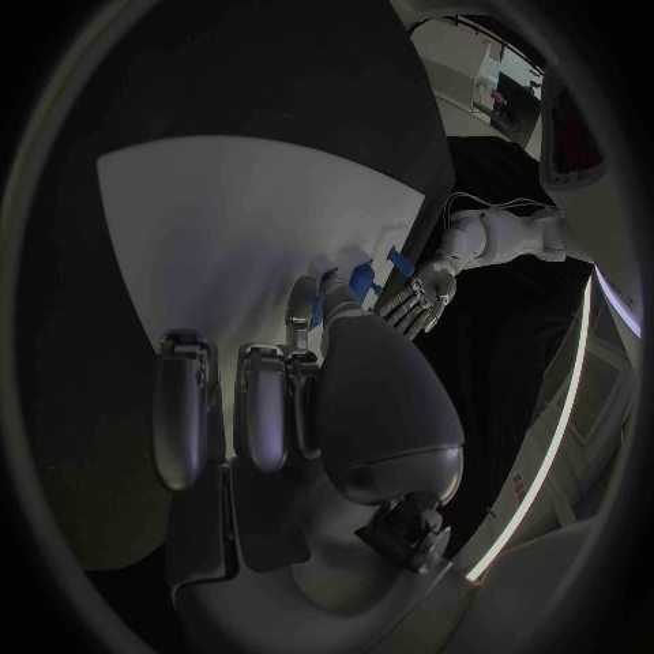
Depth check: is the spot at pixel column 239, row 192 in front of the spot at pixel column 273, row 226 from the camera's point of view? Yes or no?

Yes.

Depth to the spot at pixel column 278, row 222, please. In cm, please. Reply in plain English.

Along the camera's viewing axis, the spot at pixel column 278, row 222 is 9.2 cm out.

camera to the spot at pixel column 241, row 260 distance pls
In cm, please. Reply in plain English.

Along the camera's viewing axis, the spot at pixel column 241, row 260 is 8.8 cm out.

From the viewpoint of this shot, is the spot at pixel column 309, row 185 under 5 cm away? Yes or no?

No.

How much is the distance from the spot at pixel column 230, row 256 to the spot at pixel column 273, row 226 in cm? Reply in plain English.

The direct distance between the spot at pixel column 230, row 256 and the spot at pixel column 273, row 226 works out to 2.6 cm.

